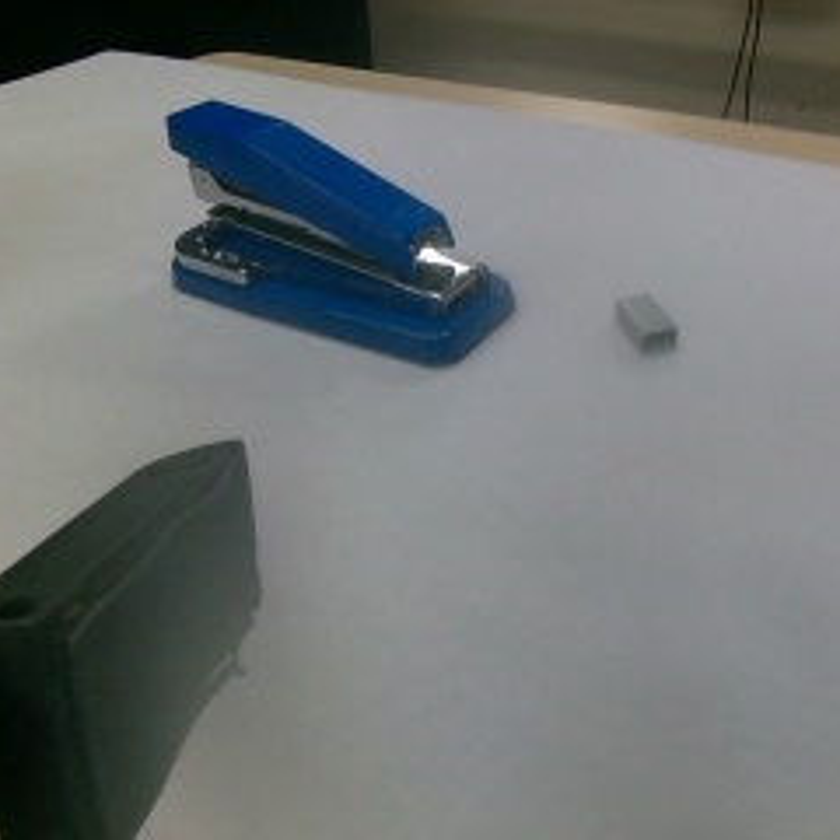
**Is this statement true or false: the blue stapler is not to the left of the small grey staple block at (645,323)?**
false

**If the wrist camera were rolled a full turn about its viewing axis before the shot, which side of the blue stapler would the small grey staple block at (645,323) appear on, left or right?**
right

